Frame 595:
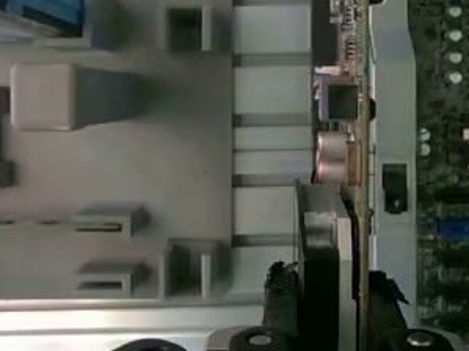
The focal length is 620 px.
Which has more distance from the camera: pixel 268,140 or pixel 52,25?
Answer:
pixel 268,140
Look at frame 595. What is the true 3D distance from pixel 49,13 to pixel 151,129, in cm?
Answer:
11.0
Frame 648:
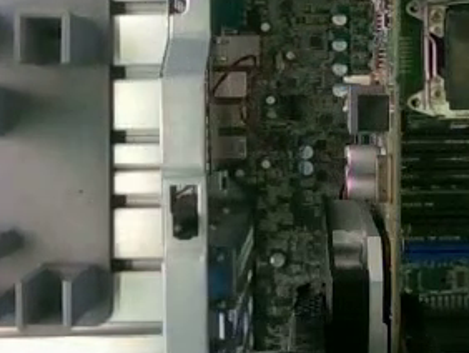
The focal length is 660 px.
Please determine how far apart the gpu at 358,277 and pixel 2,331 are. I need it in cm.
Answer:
35.9
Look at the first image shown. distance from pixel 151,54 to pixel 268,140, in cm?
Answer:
9.5
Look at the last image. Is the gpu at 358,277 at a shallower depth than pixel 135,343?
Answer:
Yes
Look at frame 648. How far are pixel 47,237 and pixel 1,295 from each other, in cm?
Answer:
4.1
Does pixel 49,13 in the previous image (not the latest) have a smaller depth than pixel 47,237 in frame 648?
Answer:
Yes
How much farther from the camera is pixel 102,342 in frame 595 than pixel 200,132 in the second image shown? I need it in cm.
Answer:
19.3
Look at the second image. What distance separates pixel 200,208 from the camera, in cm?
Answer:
24.7
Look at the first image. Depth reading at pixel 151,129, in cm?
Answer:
40.9
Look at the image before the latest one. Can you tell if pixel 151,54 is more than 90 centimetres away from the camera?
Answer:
No
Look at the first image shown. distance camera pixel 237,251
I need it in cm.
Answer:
42.1
